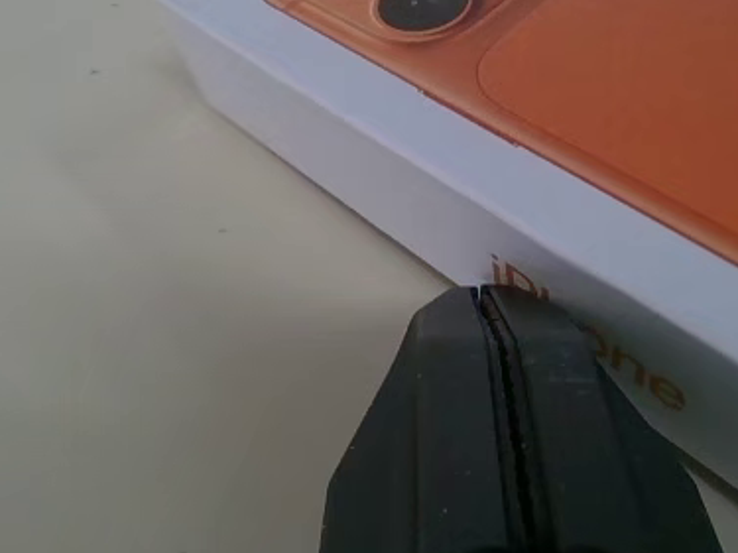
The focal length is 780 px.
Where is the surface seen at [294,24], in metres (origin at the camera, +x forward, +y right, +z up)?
(0.116, -0.011, 0.038)

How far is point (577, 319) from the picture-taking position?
88mm

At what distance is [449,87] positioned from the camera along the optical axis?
3.95 inches

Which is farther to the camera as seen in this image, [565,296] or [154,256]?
[154,256]

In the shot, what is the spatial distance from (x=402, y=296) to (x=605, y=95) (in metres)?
0.04

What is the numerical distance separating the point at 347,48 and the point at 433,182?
0.094ft

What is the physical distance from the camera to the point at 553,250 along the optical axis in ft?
0.27

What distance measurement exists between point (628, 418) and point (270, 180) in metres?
0.08

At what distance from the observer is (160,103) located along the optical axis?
0.15 metres

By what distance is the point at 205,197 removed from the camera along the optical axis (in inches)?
5.22

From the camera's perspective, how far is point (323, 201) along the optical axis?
0.429ft

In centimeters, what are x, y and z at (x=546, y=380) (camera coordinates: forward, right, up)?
(7.1, 1.6, -1.0)

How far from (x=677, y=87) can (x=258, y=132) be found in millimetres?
70

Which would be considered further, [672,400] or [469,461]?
[672,400]

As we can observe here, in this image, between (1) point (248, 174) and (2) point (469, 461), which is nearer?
(2) point (469, 461)

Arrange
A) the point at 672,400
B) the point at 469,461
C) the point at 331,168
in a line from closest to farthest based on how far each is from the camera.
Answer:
1. the point at 469,461
2. the point at 672,400
3. the point at 331,168

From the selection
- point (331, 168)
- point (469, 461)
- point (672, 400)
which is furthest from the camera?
point (331, 168)

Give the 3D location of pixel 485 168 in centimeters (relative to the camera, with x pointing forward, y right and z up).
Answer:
(9.1, 1.4, 1.3)

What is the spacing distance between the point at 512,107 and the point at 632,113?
15mm

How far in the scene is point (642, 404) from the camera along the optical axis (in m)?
0.09

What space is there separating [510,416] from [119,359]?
6.5 centimetres

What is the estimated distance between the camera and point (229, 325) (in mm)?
114

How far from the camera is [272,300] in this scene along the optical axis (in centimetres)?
11.7
